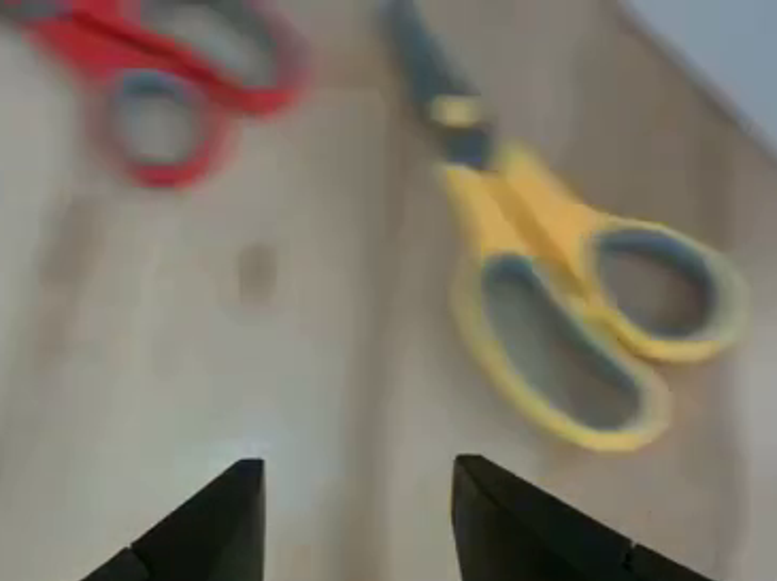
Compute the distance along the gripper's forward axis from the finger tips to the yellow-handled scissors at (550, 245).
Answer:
Around 117 millimeters
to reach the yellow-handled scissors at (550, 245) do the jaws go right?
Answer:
Yes
